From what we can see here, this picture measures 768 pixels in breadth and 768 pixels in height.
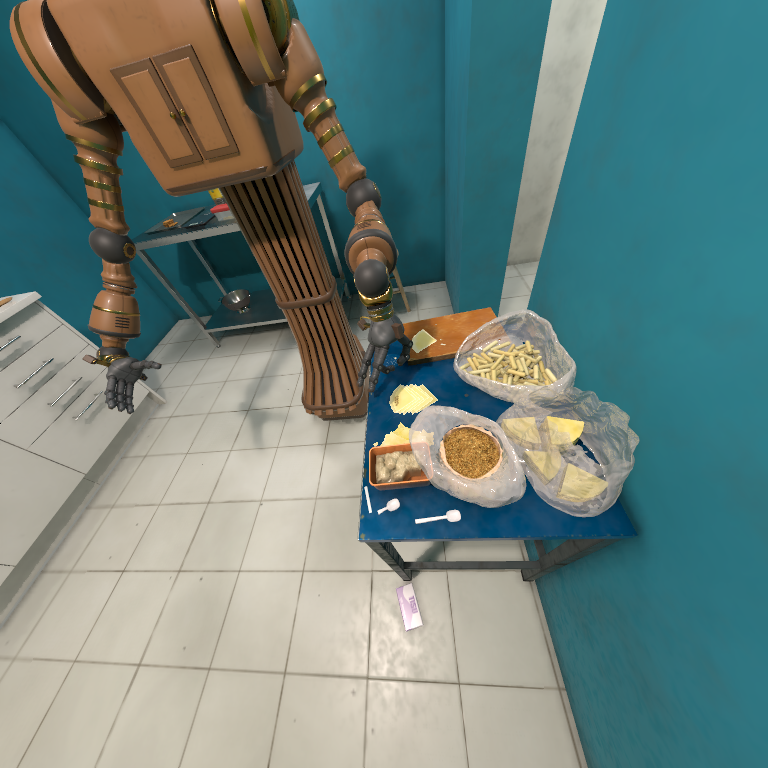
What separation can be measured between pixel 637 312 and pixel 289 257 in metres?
1.028

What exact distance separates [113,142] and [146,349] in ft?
7.794

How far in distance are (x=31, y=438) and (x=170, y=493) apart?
654 millimetres

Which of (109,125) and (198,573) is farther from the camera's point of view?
(198,573)

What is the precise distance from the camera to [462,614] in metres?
0.975

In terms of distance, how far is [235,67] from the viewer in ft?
1.869

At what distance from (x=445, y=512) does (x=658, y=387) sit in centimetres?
39.8

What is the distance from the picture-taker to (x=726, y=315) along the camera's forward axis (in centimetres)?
30.0

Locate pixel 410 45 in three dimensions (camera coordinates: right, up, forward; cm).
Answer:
(14.4, 183.7, 146.4)

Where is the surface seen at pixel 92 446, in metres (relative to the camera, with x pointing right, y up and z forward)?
(-1.668, -0.358, 1.545)

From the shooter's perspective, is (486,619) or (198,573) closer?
(486,619)

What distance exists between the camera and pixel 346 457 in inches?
57.76

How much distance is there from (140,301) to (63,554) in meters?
2.054

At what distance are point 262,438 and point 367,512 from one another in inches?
51.39

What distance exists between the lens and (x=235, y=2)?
0.484 meters

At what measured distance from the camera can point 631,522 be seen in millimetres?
477

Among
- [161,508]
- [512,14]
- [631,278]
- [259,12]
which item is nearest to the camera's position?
[631,278]

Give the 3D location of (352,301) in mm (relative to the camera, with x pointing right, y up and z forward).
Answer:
(-293, 768, 2514)

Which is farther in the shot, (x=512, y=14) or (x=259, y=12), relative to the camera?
(x=512, y=14)

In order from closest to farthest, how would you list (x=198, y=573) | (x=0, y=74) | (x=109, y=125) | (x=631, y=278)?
(x=631, y=278) → (x=109, y=125) → (x=198, y=573) → (x=0, y=74)

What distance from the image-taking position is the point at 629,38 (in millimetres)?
387

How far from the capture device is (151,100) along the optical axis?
0.588m

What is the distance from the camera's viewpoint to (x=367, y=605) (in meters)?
1.038
